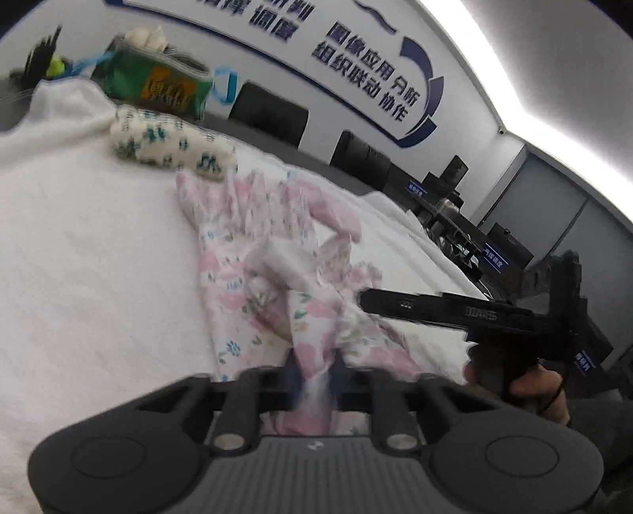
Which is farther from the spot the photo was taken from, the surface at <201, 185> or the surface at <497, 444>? The surface at <201, 185>, I'd say.
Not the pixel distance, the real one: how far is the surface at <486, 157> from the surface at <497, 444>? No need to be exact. That's roughly 470 centimeters.
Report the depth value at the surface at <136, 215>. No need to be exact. Looks like 22 centimeters.
